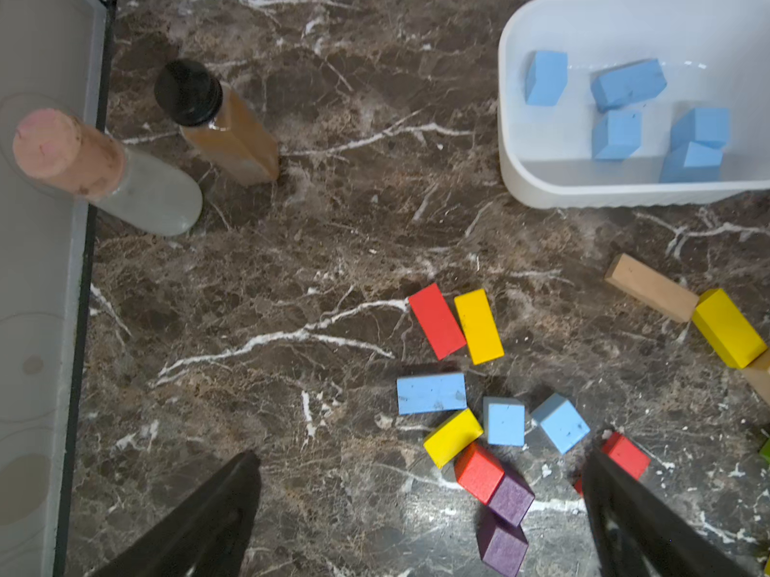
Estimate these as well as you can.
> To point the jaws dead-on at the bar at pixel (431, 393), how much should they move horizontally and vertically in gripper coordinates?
1.0 centimetres right / 11.8 centimetres down
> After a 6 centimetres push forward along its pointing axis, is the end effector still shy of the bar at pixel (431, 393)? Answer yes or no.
Yes
